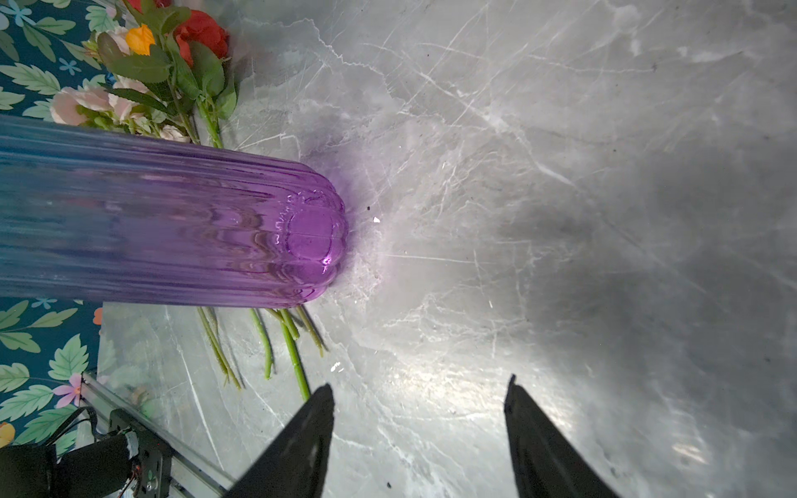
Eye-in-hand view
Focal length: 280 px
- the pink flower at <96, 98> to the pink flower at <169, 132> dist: 11 cm
